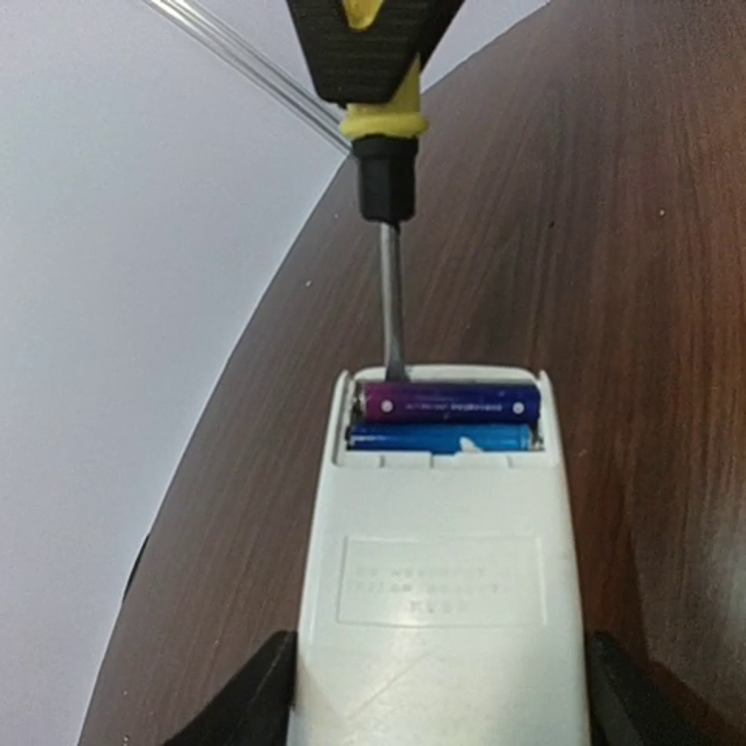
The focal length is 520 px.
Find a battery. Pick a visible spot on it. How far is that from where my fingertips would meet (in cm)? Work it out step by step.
Where the fingertips would meet: at (438, 659), depth: about 9.3 cm
Battery: at (383, 403), depth: about 11.8 cm
Forward = object depth - fingertip depth = 11.8 - 9.3 = 2.5 cm
Right of the fingertips: about -1.2 cm
Down from the fingertips: about -5.0 cm
Distance = sqrt(forward^2 + right^2 + down^2) = sqrt(2.5^2 + (-1.2)^2 + (-5.0)^2) = 5.7 cm
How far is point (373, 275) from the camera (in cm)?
34.2
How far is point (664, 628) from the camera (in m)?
0.100
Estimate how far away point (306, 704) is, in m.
0.076
